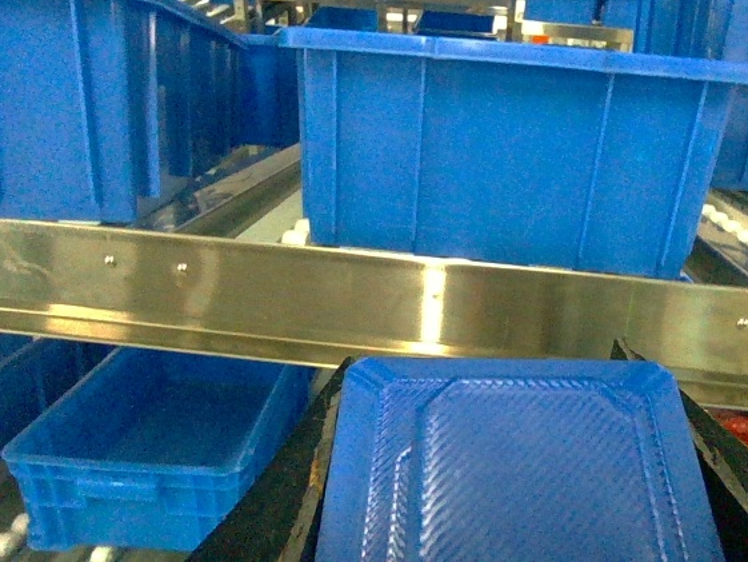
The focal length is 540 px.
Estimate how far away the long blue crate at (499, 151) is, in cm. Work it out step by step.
Actual size ≈ 30.9 cm
Opposite edges: (302, 133), (709, 171)
Size in pixels = √((709 - 302)² + (171 - 133)²) = 409 px
Depth = focal length × actual size / size in pixels = 540 × 30.9 / 409 = 40.8 cm
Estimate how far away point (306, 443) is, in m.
0.070
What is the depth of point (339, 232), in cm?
43.9
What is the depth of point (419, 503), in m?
0.063
